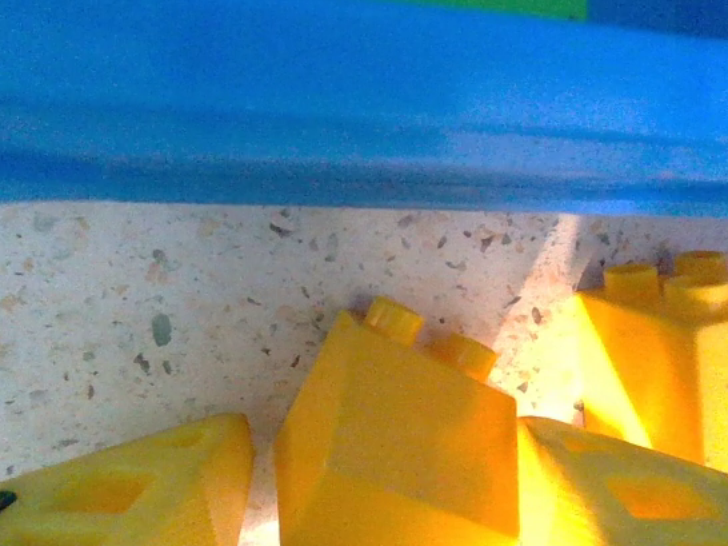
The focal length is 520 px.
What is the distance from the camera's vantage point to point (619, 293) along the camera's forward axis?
9.8 cm

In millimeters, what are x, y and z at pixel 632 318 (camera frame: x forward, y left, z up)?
(89, -47, -8)

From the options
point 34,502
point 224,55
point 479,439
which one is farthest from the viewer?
point 479,439

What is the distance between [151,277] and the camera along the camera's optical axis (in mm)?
89

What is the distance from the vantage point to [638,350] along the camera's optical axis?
89 millimetres

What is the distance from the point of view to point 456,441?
0.275ft

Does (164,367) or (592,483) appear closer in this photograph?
(592,483)

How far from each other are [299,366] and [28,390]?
45 millimetres

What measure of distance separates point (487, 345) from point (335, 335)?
0.032 meters

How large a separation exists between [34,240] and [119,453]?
0.038m

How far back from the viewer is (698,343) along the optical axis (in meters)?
0.076

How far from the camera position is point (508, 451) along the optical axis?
0.286ft

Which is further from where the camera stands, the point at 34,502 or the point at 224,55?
the point at 34,502

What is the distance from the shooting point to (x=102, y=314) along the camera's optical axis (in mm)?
89

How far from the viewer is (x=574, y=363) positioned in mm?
108

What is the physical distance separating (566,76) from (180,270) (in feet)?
0.233

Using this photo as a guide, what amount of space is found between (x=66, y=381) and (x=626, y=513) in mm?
87

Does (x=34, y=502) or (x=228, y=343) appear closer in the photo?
(x=34, y=502)

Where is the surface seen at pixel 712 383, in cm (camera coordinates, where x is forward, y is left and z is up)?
(7.7, -5.2, -1.7)

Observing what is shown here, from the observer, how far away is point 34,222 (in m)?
0.085

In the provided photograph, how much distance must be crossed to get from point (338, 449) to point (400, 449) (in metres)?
0.010

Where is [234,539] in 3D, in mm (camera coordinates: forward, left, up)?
(87, 21, -44)

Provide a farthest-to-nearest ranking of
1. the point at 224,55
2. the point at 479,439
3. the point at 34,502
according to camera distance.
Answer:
1. the point at 479,439
2. the point at 34,502
3. the point at 224,55
